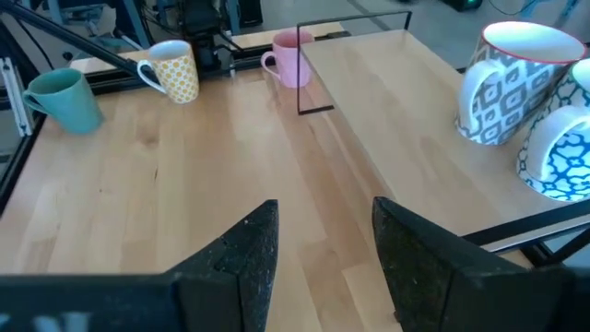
> From the camera's view, is the patterned mug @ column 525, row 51 to the left of my hand? Yes or no?
no
> Which direction, right or left, takes the gripper farther from the handle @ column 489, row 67?
left
